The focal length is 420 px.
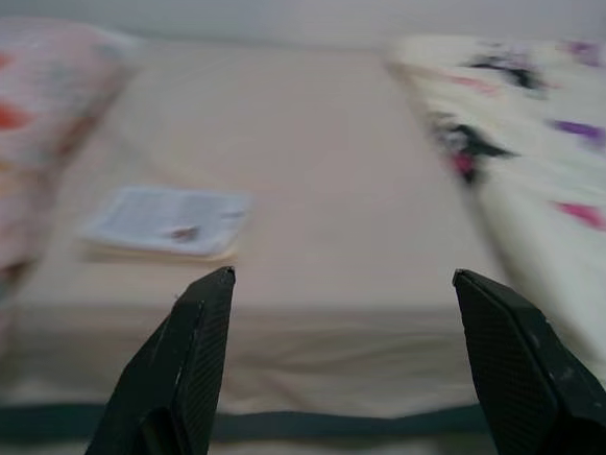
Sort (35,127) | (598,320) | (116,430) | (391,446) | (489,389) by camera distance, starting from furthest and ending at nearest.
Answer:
(391,446)
(35,127)
(598,320)
(489,389)
(116,430)

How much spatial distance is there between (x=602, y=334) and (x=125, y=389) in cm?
52.7

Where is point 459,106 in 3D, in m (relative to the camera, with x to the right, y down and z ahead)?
(0.310, -0.238, 0.843)

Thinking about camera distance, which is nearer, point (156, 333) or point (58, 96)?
point (156, 333)

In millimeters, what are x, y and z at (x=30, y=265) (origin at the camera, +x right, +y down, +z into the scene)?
(-330, 46, 514)

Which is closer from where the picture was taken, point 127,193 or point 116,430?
point 116,430

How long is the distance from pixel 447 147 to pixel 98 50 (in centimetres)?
67.0

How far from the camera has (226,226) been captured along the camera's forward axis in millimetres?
585

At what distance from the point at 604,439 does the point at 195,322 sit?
6.8cm

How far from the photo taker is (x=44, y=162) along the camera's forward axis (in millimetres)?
556

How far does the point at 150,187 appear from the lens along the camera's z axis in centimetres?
65.6

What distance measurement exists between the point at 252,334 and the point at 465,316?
455mm

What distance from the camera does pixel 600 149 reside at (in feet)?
2.553

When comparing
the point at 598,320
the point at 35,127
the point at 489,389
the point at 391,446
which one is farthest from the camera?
the point at 391,446

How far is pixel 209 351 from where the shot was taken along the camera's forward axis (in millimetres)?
85

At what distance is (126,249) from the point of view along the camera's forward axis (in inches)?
21.69

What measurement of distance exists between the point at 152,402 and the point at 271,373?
1.826 feet

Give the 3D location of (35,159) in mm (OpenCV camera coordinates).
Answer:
(-338, -86, 539)

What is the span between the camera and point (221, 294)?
9.6 cm

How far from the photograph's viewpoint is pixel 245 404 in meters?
0.646

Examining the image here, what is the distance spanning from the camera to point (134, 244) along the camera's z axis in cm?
54.5

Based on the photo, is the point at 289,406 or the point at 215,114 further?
the point at 215,114

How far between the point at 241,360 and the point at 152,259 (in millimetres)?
178
